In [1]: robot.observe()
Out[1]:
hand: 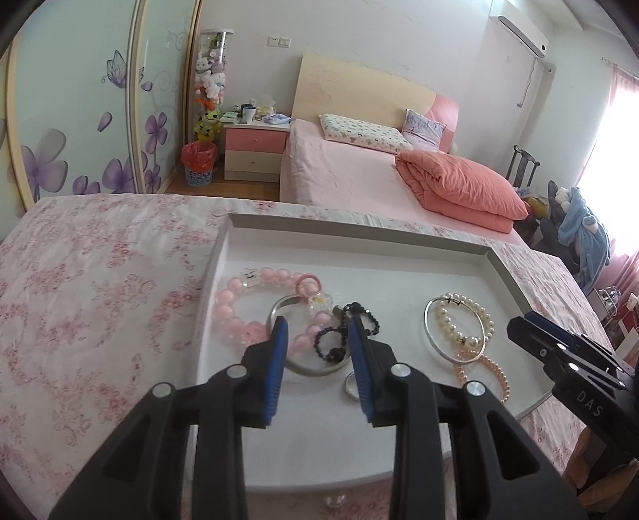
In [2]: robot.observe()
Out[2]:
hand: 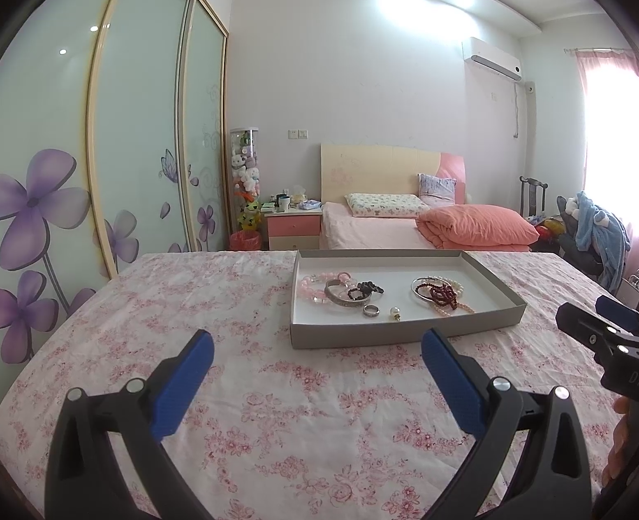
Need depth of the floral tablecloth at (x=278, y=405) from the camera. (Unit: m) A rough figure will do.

Somewhere near 0.19 m.

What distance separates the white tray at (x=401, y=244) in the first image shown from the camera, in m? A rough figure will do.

Depth: 0.26 m.

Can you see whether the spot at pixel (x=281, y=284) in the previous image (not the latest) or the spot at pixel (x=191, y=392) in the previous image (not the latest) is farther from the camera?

The spot at pixel (x=281, y=284) in the previous image (not the latest).

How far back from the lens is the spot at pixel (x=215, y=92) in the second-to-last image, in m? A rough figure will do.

1.41 m or so.

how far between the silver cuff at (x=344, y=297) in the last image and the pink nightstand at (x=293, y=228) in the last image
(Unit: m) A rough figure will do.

Just about 1.74 m.

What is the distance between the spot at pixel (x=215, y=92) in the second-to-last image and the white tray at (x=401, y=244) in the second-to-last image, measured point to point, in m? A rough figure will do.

I'd say 1.86 m.

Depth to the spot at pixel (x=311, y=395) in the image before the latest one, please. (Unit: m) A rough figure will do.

Depth: 0.15 m.

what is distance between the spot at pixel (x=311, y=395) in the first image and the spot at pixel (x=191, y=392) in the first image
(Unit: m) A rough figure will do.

They're about 0.10 m apart.

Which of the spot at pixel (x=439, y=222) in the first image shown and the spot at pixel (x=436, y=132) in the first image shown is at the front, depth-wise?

It looks like the spot at pixel (x=439, y=222) in the first image shown is nearer.

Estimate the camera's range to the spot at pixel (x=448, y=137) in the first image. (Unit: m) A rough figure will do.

It's about 1.93 m away.

